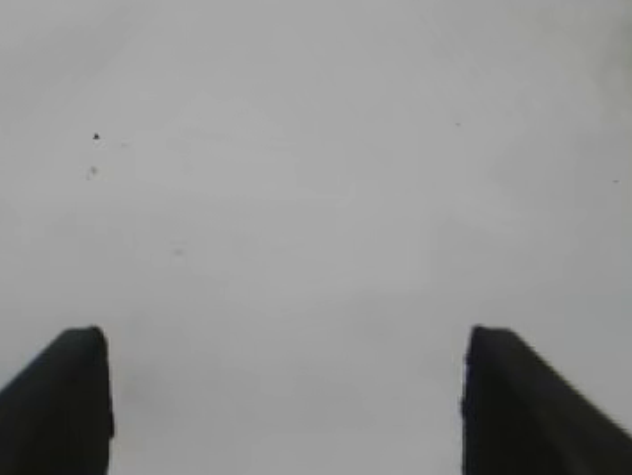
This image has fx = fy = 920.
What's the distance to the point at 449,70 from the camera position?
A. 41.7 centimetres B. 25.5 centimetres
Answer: A
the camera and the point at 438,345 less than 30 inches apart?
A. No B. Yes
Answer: B
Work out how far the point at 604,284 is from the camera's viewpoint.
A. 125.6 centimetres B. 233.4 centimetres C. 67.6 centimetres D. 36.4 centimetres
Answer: D
